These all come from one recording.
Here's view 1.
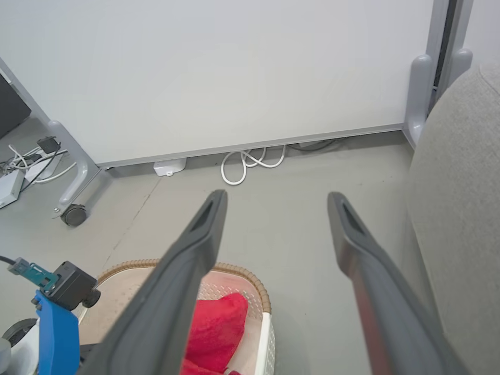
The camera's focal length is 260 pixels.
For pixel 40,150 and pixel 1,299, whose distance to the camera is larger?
pixel 40,150
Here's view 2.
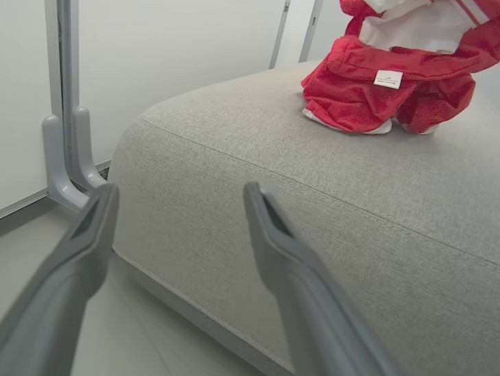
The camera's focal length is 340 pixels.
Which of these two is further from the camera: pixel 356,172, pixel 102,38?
pixel 102,38
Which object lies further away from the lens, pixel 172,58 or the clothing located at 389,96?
pixel 172,58
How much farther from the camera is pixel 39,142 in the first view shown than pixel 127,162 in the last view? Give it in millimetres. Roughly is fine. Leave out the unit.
709
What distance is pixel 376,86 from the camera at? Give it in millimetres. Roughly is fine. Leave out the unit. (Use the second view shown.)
415
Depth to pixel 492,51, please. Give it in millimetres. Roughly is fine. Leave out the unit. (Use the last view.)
376
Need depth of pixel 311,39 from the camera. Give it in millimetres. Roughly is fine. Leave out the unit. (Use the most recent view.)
1364
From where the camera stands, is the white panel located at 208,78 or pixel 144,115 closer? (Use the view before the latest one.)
white panel located at 208,78
